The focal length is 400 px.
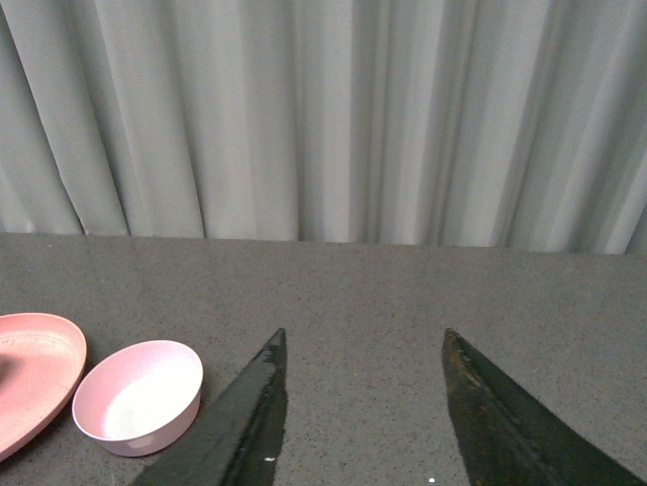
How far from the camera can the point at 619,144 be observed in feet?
2.128

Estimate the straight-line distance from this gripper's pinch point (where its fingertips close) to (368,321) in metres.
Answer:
0.460

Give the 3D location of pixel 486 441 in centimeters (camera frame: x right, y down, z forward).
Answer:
(3.1, 3.7, 7.7)

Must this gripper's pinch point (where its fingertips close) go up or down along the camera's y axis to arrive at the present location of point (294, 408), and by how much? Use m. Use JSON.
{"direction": "down", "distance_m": 0.149}

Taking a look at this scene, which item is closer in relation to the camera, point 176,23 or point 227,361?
point 227,361

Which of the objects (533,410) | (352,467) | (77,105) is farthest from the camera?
(77,105)

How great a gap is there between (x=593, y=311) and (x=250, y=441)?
645 millimetres

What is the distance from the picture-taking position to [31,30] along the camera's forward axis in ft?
1.838

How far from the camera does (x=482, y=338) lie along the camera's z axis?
51.9cm

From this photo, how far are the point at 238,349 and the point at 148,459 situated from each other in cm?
15.6

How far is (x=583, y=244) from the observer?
0.750 meters

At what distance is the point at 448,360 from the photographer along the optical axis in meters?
0.095

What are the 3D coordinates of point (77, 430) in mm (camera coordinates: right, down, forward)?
(-252, 186, 406)

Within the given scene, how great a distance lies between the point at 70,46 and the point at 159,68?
0.137 m

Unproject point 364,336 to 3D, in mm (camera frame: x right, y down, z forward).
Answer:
(52, 115, 524)

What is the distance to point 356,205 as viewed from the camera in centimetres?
72.8

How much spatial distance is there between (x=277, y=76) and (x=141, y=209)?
352 mm

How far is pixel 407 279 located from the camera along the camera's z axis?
0.636m

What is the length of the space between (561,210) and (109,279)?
76.8cm

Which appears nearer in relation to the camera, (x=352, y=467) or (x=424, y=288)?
(x=352, y=467)

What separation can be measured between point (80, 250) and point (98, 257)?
0.050 meters

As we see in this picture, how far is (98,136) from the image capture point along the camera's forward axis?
672mm

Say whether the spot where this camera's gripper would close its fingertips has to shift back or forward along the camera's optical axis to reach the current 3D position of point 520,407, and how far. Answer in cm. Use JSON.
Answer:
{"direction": "back", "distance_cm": 2.9}

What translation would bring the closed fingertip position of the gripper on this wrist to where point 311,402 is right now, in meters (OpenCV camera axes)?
(-0.021, 0.145, 0.335)

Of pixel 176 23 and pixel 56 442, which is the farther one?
pixel 176 23

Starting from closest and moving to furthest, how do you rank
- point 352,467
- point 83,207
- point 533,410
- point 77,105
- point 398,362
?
point 533,410, point 352,467, point 398,362, point 77,105, point 83,207

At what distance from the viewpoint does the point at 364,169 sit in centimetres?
70.6
